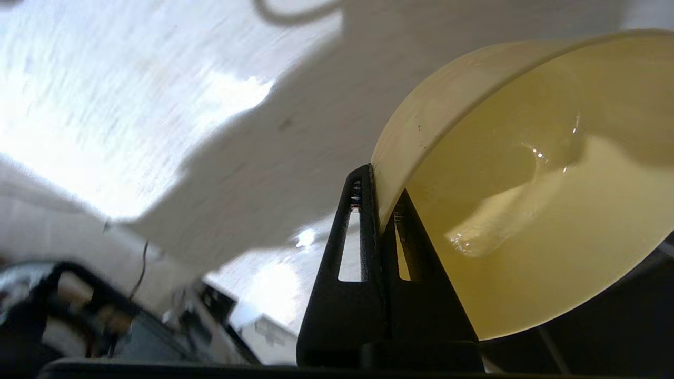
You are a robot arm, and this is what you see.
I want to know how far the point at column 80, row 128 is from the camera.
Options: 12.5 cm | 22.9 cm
22.9 cm
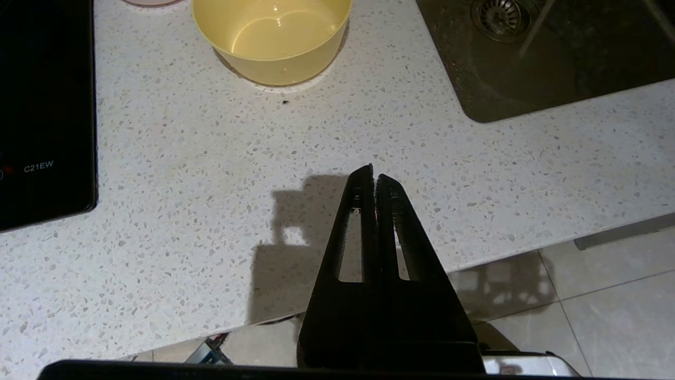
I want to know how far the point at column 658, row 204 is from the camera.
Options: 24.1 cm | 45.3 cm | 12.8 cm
24.1 cm
